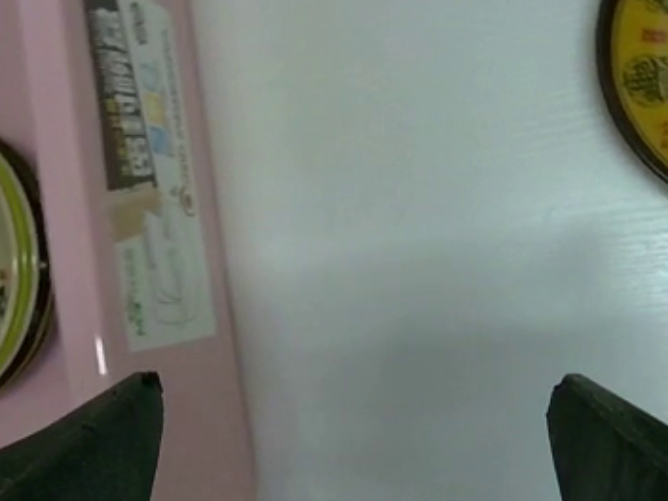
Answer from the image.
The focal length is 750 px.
depth of the white countertop at 374,101: 345mm
which nearer the point at 610,407 vs the point at 393,289: the point at 610,407
the point at 475,439 vs the point at 625,452 closest: the point at 625,452
the point at 295,500 depth value: 351mm
further back: the point at 92,270 or the point at 454,19: the point at 454,19
